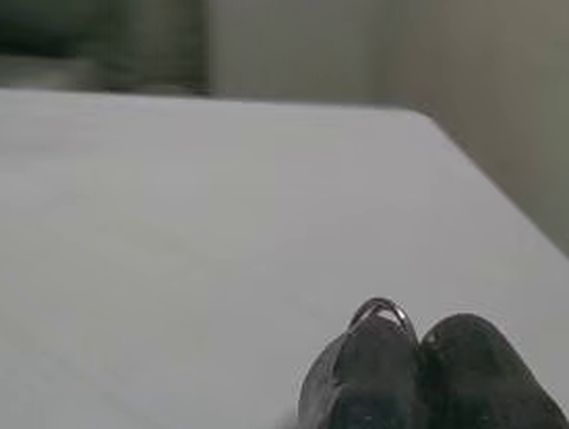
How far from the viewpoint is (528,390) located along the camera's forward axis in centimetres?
7.4

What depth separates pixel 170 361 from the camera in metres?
0.332

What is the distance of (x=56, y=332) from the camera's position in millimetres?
349

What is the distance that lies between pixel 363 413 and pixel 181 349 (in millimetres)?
280

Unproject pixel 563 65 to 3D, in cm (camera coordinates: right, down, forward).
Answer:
(30.4, -16.2, 91.8)

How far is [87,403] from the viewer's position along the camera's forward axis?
299mm

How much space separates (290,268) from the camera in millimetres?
430

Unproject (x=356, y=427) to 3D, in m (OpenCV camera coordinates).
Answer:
(0.006, 0.017, 0.067)

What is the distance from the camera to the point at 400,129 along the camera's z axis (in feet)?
2.516

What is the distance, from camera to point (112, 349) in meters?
0.338

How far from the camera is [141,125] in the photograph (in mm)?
834

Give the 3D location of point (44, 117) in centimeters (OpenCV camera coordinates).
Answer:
(-23.4, -9.3, 85.3)

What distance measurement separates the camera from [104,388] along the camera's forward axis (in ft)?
1.019

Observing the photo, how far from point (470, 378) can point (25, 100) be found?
86.2cm
